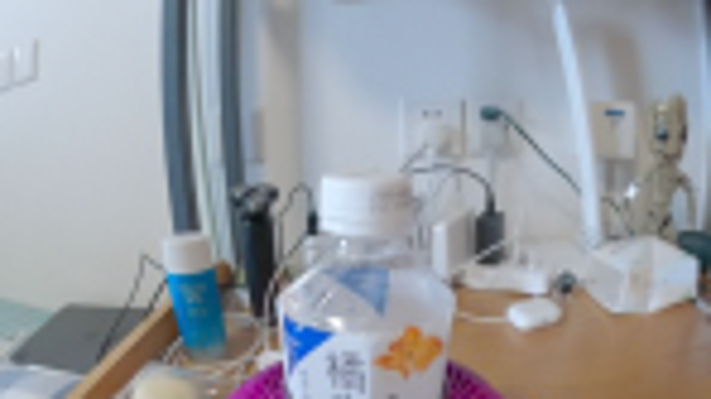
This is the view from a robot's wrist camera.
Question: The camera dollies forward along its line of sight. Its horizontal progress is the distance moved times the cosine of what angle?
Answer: 12°

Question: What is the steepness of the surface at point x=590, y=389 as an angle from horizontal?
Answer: 0°

